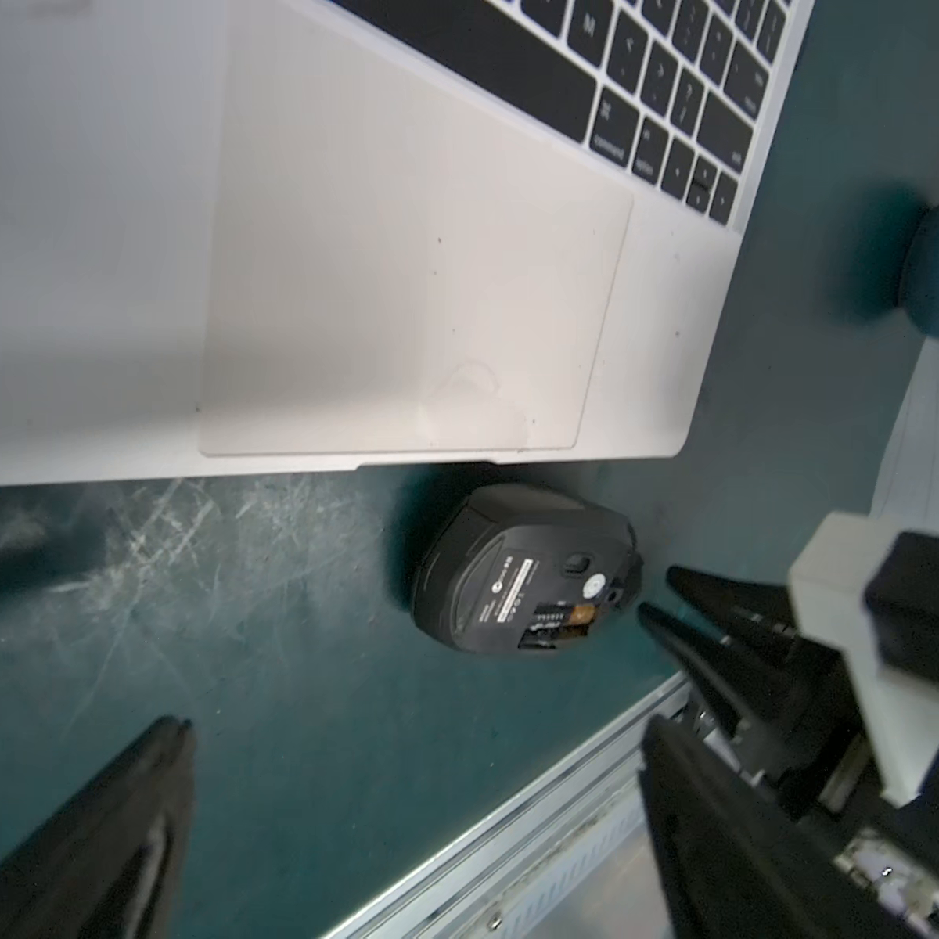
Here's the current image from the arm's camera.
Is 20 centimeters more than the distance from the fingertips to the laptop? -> Yes.
